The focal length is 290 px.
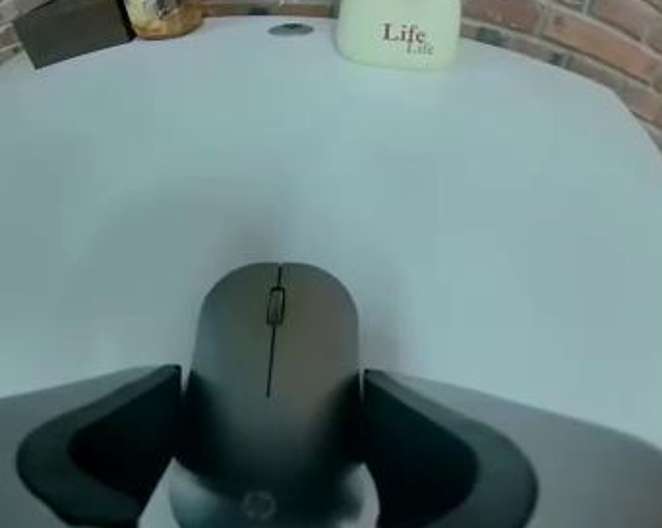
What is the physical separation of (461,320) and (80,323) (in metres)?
0.185

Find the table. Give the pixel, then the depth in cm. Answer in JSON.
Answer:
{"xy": [533, 225], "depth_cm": 16.8}

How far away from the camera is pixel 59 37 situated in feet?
0.810

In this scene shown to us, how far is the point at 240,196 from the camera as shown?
160 mm

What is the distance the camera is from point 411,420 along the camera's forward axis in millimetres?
86

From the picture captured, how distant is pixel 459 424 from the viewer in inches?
2.87

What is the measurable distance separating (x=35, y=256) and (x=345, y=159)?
0.210m

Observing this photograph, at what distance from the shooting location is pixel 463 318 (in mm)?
135

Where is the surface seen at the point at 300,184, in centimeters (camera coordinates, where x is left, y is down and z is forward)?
(1.7, -4.7, 16.8)

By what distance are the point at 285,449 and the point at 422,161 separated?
0.178m

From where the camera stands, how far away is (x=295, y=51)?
0.269m

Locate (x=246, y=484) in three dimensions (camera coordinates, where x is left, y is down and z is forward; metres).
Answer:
(0.025, 0.075, 0.084)

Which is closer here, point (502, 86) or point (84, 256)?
point (84, 256)

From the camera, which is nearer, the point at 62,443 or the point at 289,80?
the point at 62,443

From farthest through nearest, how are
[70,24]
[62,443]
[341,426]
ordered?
[70,24], [341,426], [62,443]

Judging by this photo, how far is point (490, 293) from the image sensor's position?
0.469 ft

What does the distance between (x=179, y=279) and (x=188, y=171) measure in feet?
0.262

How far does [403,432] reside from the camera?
0.291ft
